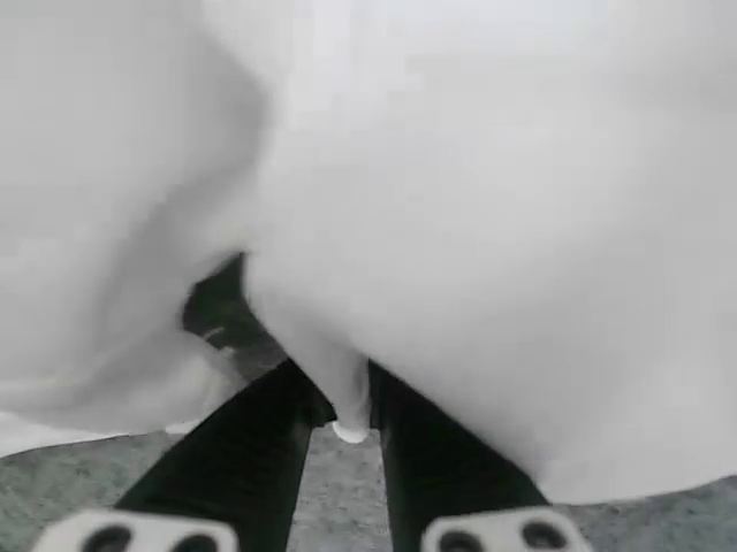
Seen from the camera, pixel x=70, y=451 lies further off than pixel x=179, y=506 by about 0.07 m.
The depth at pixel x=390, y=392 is 0.11 m.
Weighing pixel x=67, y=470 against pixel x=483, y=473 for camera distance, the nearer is pixel x=483, y=473.
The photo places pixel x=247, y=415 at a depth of 0.10 m.
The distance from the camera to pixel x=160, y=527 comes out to 0.07 m.
